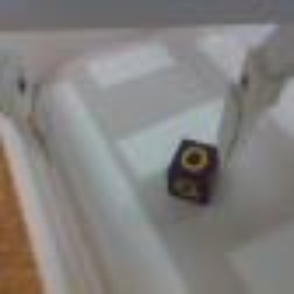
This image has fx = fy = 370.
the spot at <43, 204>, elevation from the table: 9.6 centimetres
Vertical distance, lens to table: 27.0 centimetres
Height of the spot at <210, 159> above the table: 3.4 centimetres
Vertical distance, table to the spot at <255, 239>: 0.0 centimetres
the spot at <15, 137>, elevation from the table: 9.6 centimetres
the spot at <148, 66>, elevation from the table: 0.0 centimetres
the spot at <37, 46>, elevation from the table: 3.2 centimetres
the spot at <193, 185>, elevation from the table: 2.5 centimetres
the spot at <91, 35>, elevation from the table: 1.8 centimetres
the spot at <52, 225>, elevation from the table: 9.3 centimetres
